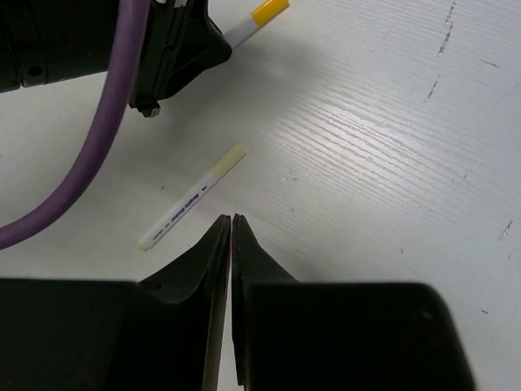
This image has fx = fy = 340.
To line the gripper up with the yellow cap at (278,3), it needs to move 3 cm to the right.
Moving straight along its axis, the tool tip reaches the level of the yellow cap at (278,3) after 20 cm.
